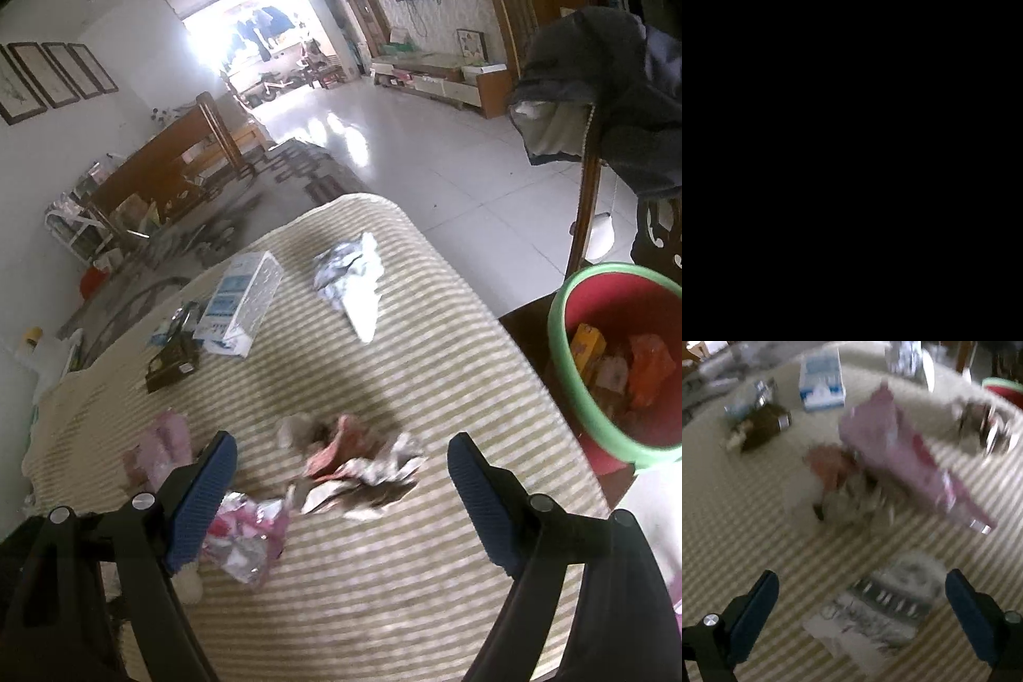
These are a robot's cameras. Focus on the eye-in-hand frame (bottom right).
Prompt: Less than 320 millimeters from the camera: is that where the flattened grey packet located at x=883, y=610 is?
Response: Yes.

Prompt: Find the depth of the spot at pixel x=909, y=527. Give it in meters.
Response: 0.184

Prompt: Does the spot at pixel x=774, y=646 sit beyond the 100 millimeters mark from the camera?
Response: Yes.

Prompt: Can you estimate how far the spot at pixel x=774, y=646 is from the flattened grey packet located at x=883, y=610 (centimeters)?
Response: 9.3

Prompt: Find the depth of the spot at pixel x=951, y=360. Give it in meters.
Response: 1.585

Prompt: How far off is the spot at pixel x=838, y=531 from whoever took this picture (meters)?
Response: 0.186

